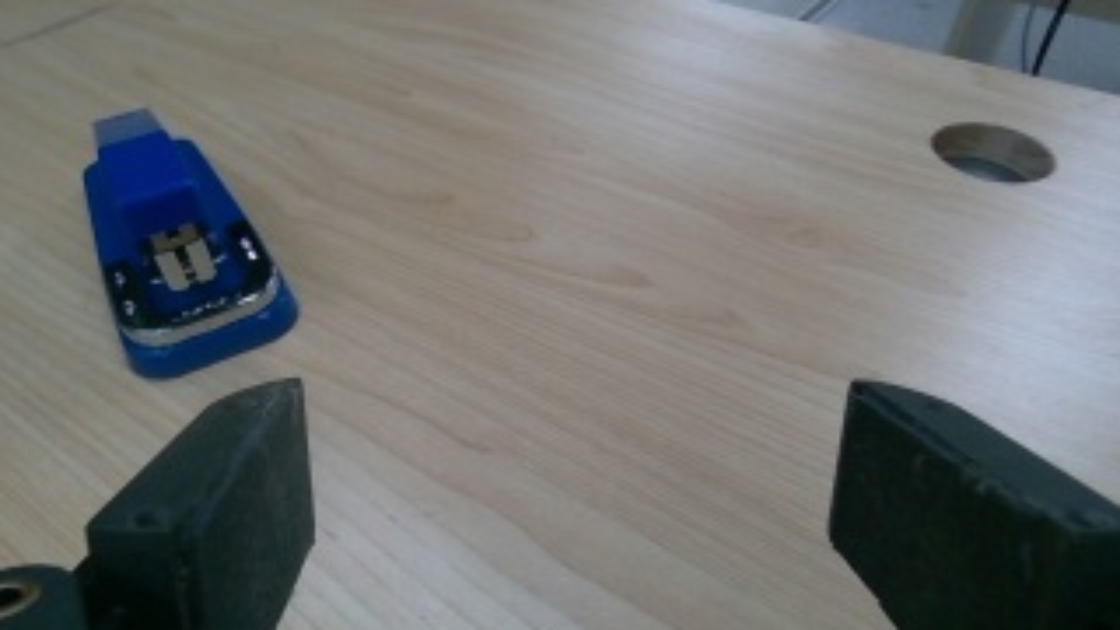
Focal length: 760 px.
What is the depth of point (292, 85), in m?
0.39
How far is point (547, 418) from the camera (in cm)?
23.6
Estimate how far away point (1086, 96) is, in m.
0.36
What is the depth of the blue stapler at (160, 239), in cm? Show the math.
Real size ~ 5.0 cm
Opposite edges: (98, 261), (238, 214)
Apparent size = sqrt((238 - 98)**2 + (261 - 214)**2) = 148 px
Depth = focal length * real size / apparent size = 760 * 5.0 / 148 = 25.7 cm
